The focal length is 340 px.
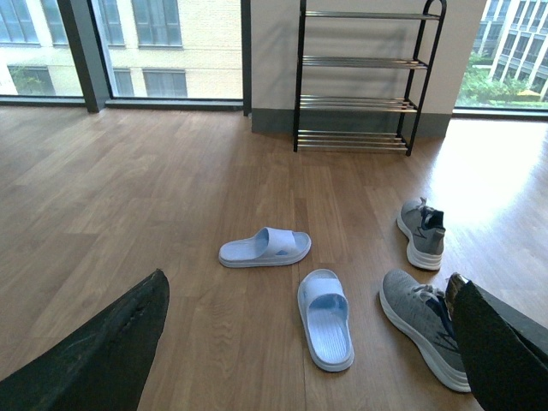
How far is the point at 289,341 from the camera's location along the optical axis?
25.90 inches

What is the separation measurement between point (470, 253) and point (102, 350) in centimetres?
98.5

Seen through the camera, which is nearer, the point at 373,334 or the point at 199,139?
the point at 373,334

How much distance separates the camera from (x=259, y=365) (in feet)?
2.01

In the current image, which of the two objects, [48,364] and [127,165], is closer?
[48,364]

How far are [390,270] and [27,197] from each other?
1.13m

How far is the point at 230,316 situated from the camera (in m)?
0.71

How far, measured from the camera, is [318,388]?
1.916 ft

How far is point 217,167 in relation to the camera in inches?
50.77

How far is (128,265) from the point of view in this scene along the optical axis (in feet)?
2.73

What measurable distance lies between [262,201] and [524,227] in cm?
77.7

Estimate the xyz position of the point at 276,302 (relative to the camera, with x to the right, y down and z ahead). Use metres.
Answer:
(0.006, 0.202, 0.743)

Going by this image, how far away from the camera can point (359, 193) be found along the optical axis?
3.729ft

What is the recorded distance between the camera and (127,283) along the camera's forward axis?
30.53 inches

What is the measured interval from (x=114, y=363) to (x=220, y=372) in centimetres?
58.8

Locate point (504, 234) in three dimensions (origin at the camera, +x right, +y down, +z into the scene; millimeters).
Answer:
(653, 69, 956)

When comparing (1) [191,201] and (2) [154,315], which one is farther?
(1) [191,201]

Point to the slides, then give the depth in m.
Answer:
(325, 318), 0.669 m
